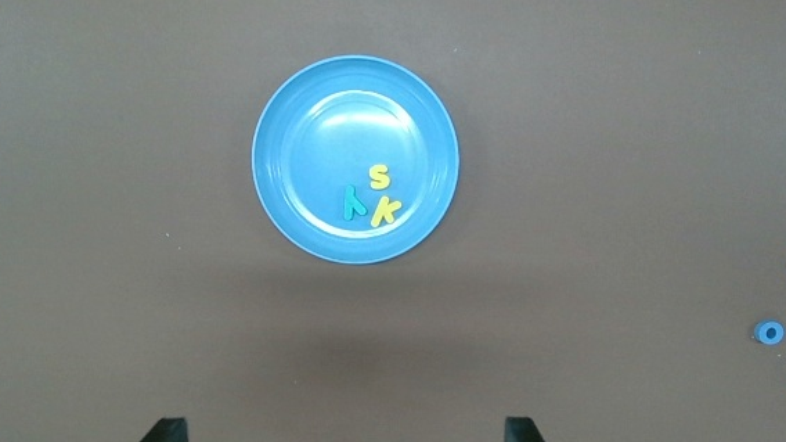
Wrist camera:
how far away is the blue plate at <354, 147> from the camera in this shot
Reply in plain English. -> Looking through the camera, the blue plate at <354, 147> is about 52.7 cm away.
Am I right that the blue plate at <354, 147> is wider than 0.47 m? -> no
